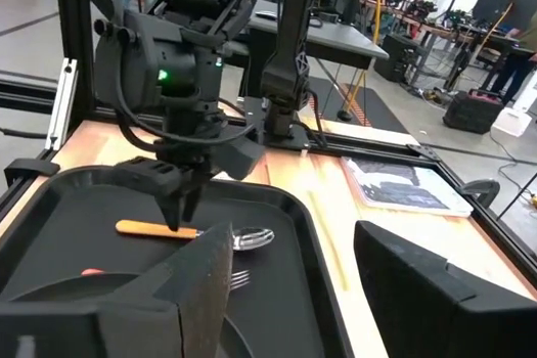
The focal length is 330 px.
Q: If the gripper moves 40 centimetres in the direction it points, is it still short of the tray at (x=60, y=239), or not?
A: Nope
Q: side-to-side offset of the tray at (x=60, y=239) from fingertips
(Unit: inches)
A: 9.7 inches left
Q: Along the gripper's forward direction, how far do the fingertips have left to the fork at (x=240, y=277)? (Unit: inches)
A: 9.0 inches
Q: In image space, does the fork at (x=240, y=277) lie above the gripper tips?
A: Nope
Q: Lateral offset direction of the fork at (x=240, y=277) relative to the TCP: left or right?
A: Left
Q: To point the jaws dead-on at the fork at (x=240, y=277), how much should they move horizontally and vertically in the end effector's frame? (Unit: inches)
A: 1.6 inches left; 7.7 inches down
